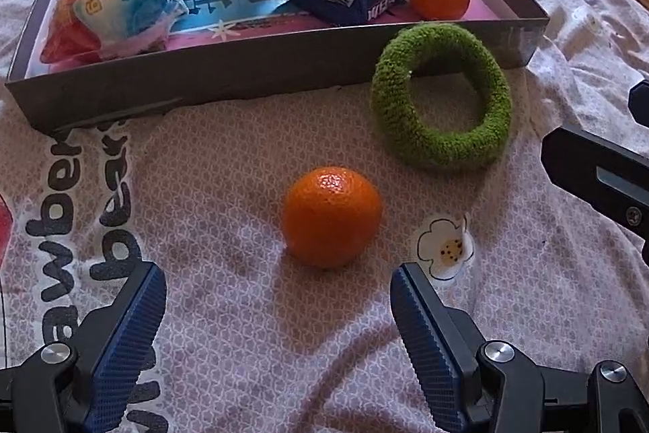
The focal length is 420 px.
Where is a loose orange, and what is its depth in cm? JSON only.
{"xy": [331, 217], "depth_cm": 14.7}
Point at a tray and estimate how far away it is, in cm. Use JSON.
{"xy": [222, 83], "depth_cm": 19.3}
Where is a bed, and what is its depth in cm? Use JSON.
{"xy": [222, 373], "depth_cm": 13.4}
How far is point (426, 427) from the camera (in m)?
0.117
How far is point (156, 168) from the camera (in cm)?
17.6
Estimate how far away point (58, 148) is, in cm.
17.8
